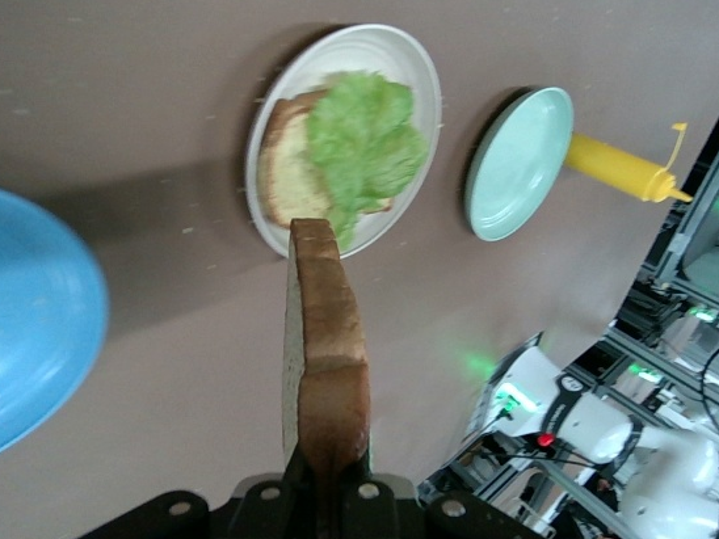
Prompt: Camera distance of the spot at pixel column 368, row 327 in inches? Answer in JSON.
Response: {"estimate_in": 24.1}

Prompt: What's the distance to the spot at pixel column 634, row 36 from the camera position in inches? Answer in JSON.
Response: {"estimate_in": 28.2}

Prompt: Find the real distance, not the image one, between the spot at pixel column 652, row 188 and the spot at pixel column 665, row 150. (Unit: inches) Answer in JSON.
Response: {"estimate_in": 22.6}

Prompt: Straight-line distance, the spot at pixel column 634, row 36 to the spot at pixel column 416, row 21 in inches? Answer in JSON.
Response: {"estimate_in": 18.7}

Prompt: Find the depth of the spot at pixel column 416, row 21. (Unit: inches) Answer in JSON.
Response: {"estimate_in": 16.6}

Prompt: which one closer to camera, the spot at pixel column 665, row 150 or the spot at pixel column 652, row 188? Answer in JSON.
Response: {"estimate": "spot at pixel column 652, row 188"}

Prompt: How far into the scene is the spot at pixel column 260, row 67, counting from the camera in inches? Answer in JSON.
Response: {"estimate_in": 13.7}

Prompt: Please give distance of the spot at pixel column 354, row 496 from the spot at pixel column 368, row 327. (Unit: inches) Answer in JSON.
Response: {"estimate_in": 19.5}

